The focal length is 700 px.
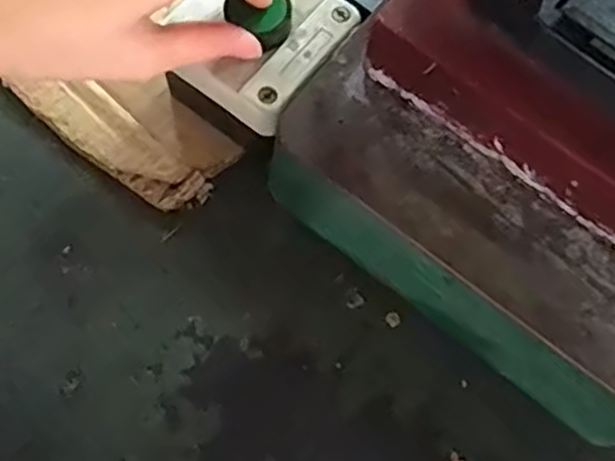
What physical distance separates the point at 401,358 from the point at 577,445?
8.3 centimetres

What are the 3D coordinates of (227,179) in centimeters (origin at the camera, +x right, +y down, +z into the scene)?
(-3.9, -2.5, 33.2)

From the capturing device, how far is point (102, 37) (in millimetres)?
229

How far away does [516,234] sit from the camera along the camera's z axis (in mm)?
269

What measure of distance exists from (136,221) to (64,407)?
0.086 m

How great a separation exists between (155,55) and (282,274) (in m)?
0.122

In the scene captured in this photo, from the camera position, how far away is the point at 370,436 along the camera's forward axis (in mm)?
309

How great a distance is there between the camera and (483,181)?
10.82 inches

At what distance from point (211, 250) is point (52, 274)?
0.073 meters

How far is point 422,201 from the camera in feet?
0.882

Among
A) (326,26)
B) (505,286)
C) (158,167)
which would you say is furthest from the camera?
(158,167)

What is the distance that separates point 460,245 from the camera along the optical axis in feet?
0.865

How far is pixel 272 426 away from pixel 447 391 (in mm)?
79

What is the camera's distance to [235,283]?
32.1 centimetres

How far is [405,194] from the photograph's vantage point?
26.9 cm

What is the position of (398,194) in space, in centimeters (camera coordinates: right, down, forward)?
(3.5, -1.4, 26.8)

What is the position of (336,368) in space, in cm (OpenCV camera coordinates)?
(1.2, 6.0, 31.6)

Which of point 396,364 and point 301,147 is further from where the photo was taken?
point 396,364

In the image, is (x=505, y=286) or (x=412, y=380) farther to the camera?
(x=412, y=380)

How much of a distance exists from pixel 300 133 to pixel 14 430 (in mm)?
173

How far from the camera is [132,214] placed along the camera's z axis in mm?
324

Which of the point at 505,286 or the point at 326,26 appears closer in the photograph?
the point at 505,286

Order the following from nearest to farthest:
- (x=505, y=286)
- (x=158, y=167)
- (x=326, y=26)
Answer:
(x=505, y=286) < (x=326, y=26) < (x=158, y=167)
